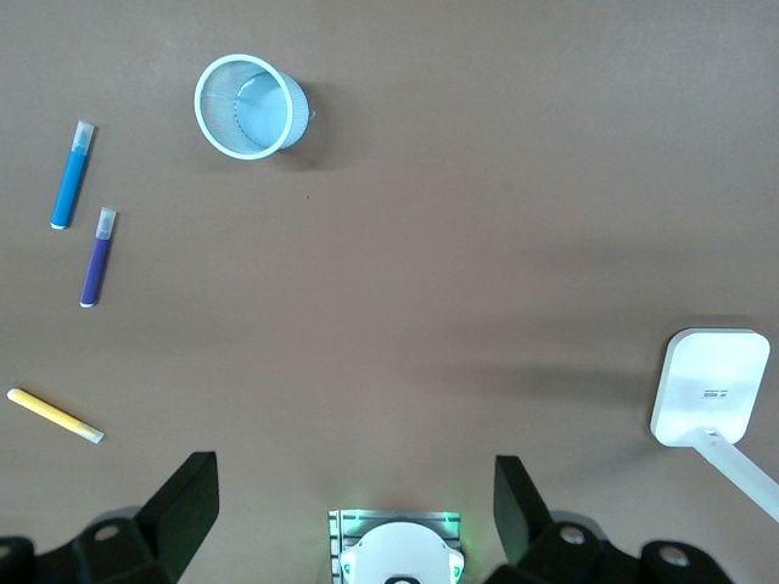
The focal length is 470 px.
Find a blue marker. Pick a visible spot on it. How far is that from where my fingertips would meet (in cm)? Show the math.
Where the fingertips would meet: at (361, 465), depth ≈ 16.4 cm
Blue marker: at (74, 169), depth ≈ 53.5 cm
Forward = object depth − fingertip depth = 53.5 − 16.4 = 37.1 cm
Right of the fingertips ≈ -35.3 cm
Down from the fingertips ≈ -20.2 cm
Total distance = √(forward² + right² + down²) = √(37.1² + (-35.3)² + (-20.2)²) = 55.1 cm
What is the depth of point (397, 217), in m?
0.552
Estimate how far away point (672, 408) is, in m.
0.604
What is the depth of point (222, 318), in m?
0.600
